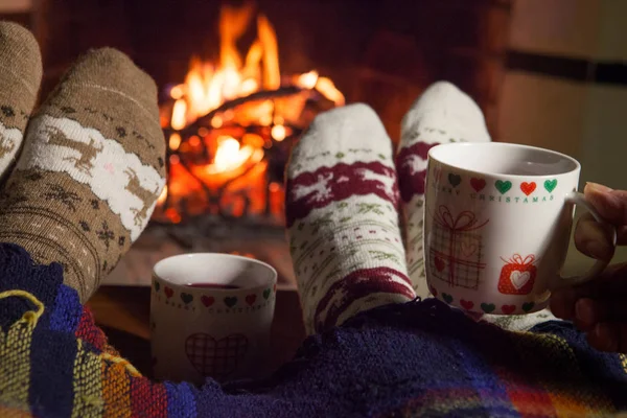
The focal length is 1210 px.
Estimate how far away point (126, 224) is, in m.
0.912
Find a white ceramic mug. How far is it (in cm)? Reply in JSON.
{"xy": [498, 226], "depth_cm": 70.3}
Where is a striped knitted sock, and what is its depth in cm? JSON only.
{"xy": [345, 217], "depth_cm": 95.9}
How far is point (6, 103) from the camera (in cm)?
89.8
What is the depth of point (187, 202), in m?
1.420
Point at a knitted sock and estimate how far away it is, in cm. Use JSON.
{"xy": [411, 169], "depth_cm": 105.0}
